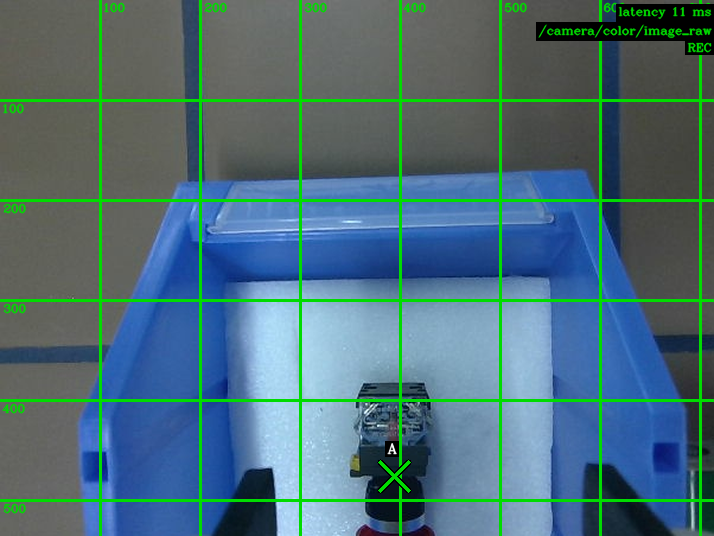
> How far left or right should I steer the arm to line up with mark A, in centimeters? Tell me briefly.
For mark A: 0.8 cm to the left.
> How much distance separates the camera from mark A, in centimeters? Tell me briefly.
26.2 cm.
